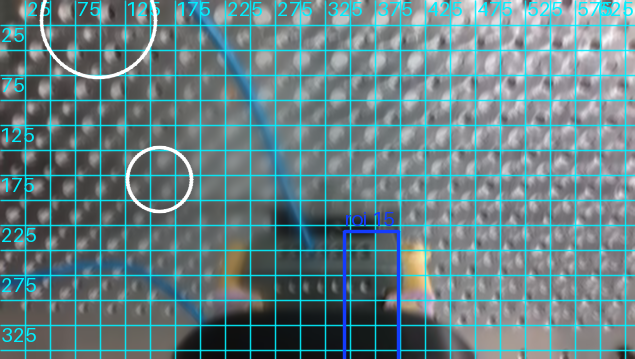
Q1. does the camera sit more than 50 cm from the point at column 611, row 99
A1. No.

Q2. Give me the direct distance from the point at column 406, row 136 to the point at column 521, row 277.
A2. Approximately 12.4 cm.

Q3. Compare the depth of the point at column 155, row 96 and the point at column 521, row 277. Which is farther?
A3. The point at column 521, row 277.

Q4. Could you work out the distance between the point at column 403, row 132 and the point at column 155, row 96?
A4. Approximately 14.1 cm.

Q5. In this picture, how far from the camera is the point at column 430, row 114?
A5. Approximately 25.2 cm.

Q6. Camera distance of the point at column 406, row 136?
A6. Approximately 25.8 cm.

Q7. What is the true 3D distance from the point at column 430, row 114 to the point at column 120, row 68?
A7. Approximately 17.1 cm.

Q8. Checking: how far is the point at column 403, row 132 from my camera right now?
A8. Approximately 25.7 cm.

